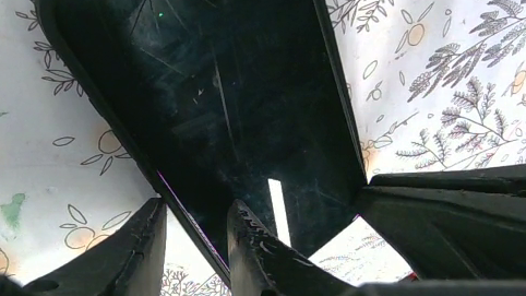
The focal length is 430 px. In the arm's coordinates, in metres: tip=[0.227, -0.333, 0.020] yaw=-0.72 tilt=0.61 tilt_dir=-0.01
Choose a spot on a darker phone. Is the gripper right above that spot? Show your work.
Darker phone: at (180, 13)
Where the gripper would land: (194, 208)
Error right in the image ≈ -0.006 m
Error up in the image ≈ 0.066 m
Image right, in the arm's axes = (cos(yaw), sin(yaw)) = (cos(-0.72), sin(-0.72)) = (0.752, -0.659)
Image up, in the arm's axes = (-sin(yaw), cos(yaw)) = (0.659, 0.752)
Move = error right * image right + error up * image up = -0.006 * (0.752, -0.659) + 0.066 * (0.659, 0.752) = (0.039, 0.054) m
Goal = tip + move = (0.227, -0.333) + (0.039, 0.054) = (0.266, -0.279) m
Length of the move = sqrt(0.039^2 + 0.054^2) = 0.067 m
Lined up (within 0.02 m)? 0.067 >= 0.02, so no
